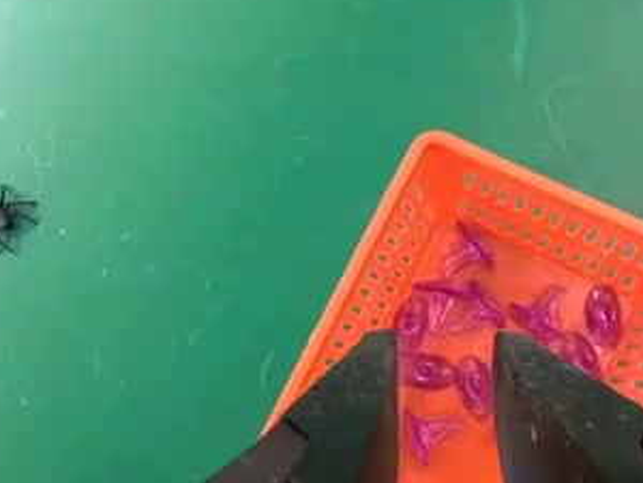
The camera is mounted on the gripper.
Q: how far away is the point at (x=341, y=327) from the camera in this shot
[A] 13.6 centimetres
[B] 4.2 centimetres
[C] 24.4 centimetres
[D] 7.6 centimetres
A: C
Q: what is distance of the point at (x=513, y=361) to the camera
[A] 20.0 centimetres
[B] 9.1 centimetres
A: B
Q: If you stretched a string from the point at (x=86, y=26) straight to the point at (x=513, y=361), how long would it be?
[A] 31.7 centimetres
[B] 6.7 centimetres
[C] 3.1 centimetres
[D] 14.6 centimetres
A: A
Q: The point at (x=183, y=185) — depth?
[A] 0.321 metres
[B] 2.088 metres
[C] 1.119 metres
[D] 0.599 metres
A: A
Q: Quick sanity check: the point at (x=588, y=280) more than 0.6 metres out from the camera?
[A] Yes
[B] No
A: B
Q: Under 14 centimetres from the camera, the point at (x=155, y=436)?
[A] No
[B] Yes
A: A
